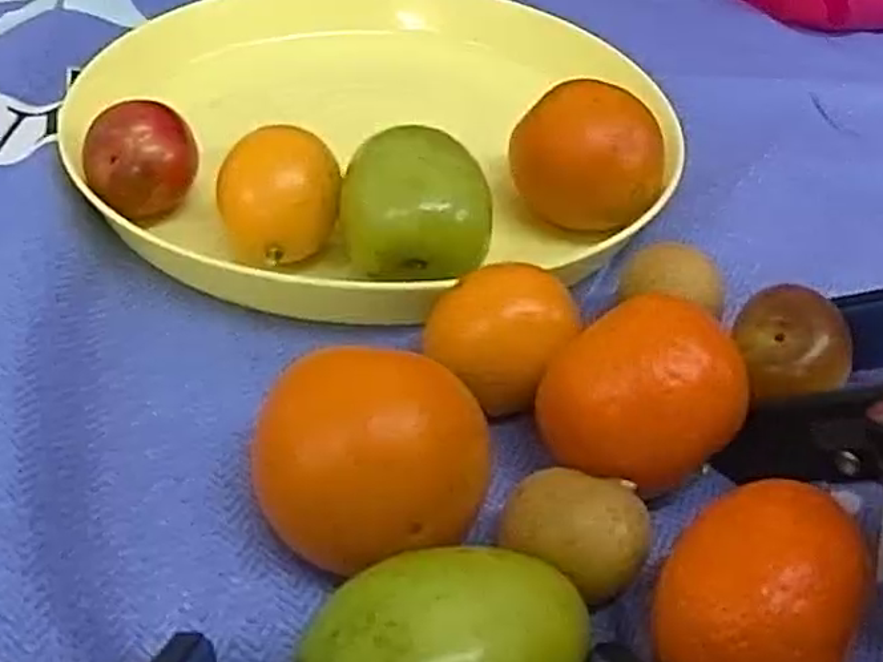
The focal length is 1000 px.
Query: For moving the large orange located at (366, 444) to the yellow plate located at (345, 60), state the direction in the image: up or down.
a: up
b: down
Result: a
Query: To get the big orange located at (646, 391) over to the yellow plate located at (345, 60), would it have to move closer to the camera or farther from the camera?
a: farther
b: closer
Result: a
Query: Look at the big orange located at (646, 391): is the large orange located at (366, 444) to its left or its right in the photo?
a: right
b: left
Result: b
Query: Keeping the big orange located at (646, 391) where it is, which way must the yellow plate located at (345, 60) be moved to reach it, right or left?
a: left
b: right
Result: b
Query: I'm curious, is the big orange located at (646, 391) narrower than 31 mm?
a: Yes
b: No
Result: b
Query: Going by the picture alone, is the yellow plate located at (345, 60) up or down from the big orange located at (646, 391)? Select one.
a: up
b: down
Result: a
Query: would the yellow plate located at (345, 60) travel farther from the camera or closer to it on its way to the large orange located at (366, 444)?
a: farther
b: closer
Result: b
